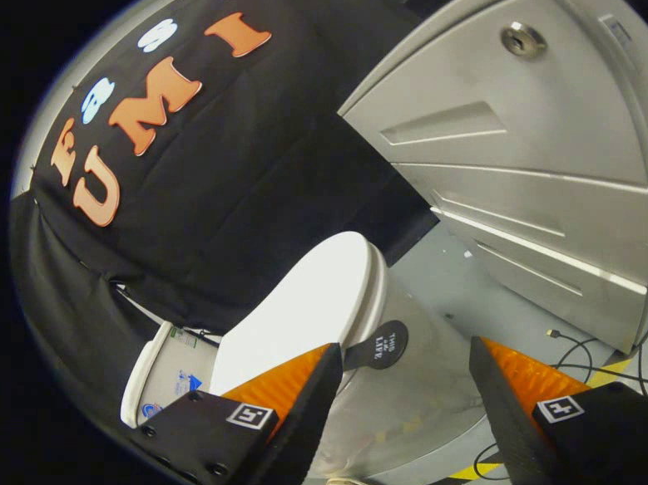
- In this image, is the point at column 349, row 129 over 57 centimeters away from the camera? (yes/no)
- yes
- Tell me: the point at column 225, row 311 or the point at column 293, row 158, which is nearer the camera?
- the point at column 293, row 158
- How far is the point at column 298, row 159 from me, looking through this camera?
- approx. 91.5 centimeters
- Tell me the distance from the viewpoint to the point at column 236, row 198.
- approx. 95.7 centimeters
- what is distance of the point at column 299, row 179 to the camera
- approx. 95.4 centimeters
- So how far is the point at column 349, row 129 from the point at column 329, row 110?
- approx. 10.8 centimeters
